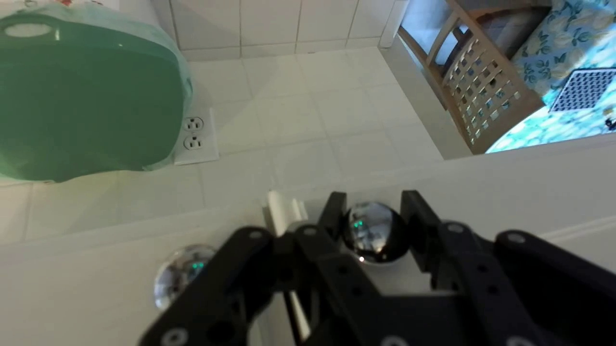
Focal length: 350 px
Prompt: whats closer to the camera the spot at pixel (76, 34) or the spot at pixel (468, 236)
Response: The spot at pixel (468, 236)

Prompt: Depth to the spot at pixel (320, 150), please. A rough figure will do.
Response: Roughly 59cm

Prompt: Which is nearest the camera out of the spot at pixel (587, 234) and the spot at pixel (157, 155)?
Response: The spot at pixel (587, 234)

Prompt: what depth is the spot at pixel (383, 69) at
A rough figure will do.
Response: Roughly 72cm

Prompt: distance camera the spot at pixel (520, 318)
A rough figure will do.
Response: Roughly 8cm

